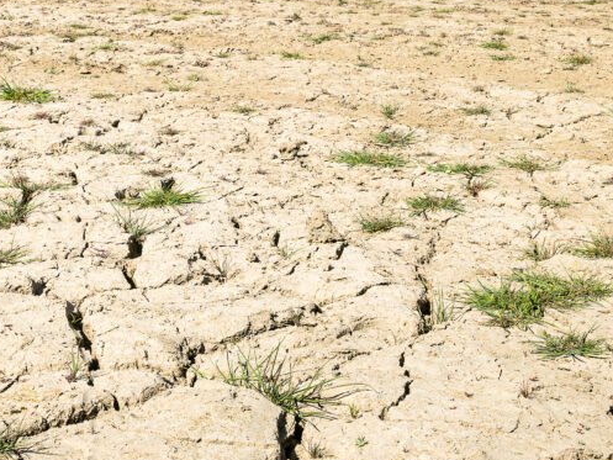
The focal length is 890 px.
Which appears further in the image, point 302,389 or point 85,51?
point 85,51

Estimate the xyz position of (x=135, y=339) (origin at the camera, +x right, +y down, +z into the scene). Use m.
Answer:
(-0.61, 0.37, 3.23)

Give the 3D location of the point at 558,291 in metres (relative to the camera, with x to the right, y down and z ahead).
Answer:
(0.98, 0.23, 3.56)

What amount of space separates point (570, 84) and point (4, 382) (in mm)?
5333

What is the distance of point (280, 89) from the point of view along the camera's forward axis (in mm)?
6838

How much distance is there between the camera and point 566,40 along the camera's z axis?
8.88 meters

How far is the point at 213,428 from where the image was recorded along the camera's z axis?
9.02 ft

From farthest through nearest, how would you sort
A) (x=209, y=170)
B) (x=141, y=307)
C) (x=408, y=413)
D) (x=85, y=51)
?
(x=85, y=51)
(x=209, y=170)
(x=141, y=307)
(x=408, y=413)

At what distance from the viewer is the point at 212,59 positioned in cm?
793

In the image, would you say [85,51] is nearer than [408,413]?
No

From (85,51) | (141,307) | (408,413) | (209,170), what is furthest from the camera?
(85,51)

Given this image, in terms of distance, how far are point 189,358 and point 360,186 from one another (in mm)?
1893

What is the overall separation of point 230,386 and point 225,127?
3108mm

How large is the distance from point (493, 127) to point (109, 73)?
3268mm

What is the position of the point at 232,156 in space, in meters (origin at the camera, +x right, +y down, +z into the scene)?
(-0.44, -0.45, 5.27)

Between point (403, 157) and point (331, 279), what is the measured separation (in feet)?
5.58

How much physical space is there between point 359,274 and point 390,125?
2.38 meters

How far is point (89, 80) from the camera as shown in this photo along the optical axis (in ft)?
22.9

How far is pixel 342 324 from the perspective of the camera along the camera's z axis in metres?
3.36

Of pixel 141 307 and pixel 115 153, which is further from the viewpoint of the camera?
pixel 115 153

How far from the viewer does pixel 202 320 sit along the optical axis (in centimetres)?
338

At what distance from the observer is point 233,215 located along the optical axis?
4.36 meters

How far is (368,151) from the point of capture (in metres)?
5.35
